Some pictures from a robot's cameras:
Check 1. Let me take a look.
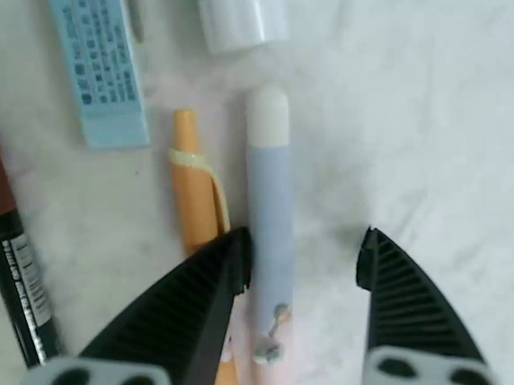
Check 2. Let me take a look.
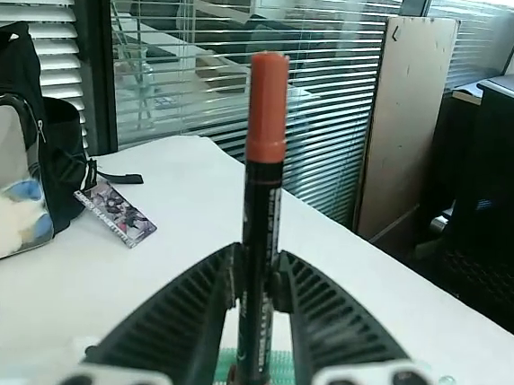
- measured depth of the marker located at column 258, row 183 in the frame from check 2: 125 mm
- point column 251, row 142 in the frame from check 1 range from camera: 127 mm
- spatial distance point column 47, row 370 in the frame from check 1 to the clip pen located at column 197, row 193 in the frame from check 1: 67 mm
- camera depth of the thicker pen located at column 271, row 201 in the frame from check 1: 132 mm
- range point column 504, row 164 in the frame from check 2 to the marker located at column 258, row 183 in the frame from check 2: 736 mm
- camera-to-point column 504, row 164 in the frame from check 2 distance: 711 mm
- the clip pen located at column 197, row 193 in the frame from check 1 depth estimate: 132 mm
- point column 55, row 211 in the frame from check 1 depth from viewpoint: 141 mm
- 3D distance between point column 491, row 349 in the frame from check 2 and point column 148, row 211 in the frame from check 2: 464 mm
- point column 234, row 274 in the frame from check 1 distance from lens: 125 mm
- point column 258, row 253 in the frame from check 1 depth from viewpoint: 138 mm
